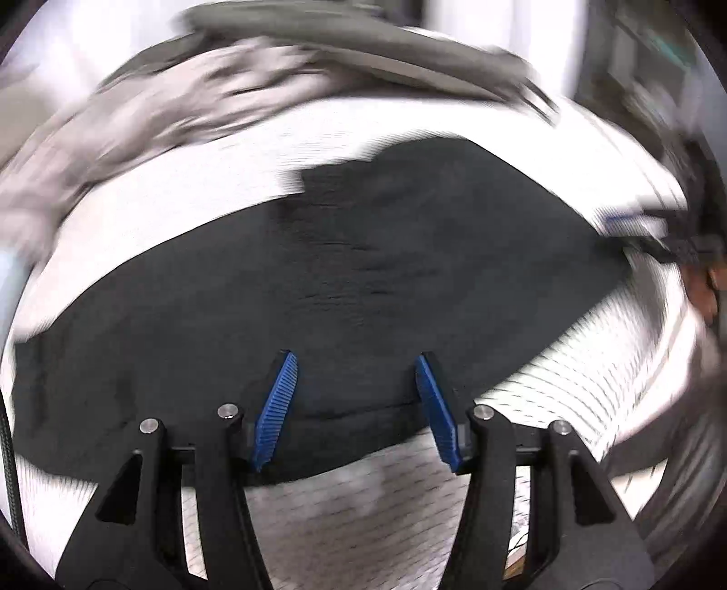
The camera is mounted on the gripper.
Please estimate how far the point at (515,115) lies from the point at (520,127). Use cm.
About 9.7cm.
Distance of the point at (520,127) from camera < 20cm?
No.
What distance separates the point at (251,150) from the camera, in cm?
About 42.5cm.
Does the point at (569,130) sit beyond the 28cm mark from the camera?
Yes.
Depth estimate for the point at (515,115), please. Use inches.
About 20.4in.
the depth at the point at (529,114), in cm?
About 53.7cm.
